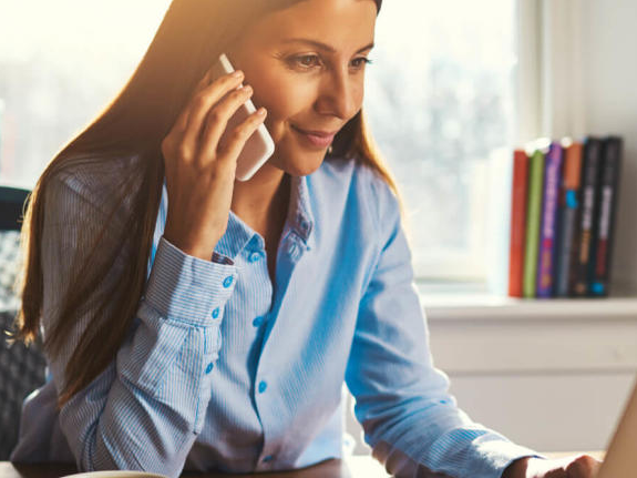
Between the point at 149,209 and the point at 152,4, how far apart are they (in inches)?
54.9

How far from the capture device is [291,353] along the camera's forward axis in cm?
132

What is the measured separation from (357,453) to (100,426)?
133 centimetres

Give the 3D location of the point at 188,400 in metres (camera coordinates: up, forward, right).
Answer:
(-0.17, 1.13, -0.14)

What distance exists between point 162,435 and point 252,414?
0.57 feet

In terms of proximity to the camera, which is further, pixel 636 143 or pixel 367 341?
pixel 636 143

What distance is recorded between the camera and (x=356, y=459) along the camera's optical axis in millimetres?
1268

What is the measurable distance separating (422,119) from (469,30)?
0.24 metres

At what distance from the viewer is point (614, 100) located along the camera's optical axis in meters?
2.47

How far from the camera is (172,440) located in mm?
1132

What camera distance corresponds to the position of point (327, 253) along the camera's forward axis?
1.37 m

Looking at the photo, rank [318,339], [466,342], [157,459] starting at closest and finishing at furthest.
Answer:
1. [157,459]
2. [318,339]
3. [466,342]

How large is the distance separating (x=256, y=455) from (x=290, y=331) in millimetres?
155

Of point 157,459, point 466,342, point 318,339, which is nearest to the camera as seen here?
point 157,459

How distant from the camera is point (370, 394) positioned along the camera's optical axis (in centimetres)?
133

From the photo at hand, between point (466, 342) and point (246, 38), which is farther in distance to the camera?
point (466, 342)

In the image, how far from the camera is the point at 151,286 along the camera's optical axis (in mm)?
1137

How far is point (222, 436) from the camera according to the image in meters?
1.29

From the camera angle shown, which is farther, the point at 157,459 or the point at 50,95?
the point at 50,95

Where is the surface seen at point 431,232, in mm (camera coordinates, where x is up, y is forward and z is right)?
(16, 2594, 273)

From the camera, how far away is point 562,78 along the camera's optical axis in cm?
254

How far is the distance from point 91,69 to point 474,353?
1.09 meters

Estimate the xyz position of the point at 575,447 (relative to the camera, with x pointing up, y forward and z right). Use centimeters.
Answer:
(-45, 232, 56)
